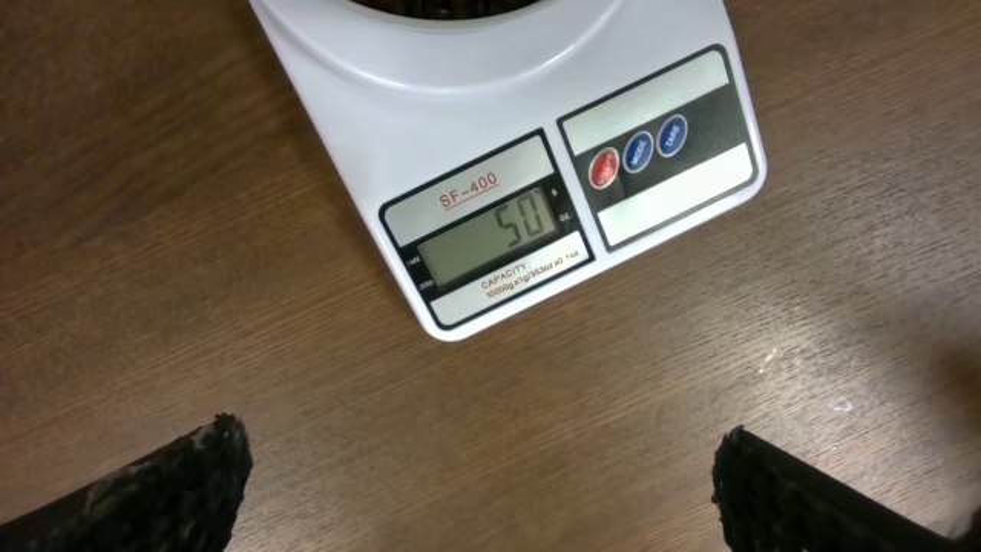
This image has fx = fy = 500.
Quick one: lateral offset from the jaws to the white scale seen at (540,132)? I need it in centimeters. Format: JSON Count left as positive.
=> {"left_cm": -1.8}
Tell me whether the white scale is above or below the gripper axis in the wrist view, and how far. I need it in centimeters. Format: JSON Positive means up.
=> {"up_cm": 4.0}
Measure the sideways offset of the grey display from the jaws. I need it in centimeters. Format: JSON Use signs: + is left.
=> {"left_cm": -0.9}
Would moving the gripper 5.1 cm in its pointing direction leave it still before the grey display? Format: JSON
=> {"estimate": true}
vertical distance from gripper axis to the grey display (end-effector frame)? I need it in centimeters. Format: JSON Count up as positive.
=> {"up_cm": 0.7}
